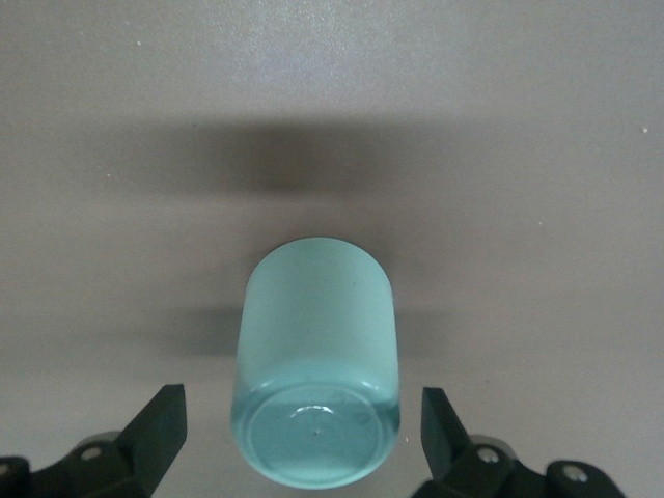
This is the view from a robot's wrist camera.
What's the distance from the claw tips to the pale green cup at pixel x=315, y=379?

~0.049m

